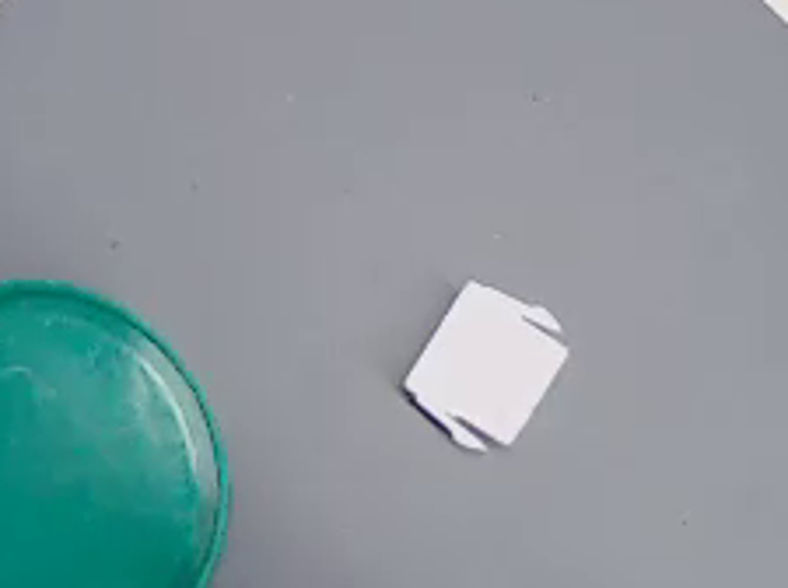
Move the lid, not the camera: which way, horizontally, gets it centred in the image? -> Right
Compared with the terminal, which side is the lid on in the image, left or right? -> Left
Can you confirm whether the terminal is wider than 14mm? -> Yes
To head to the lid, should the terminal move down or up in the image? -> Down
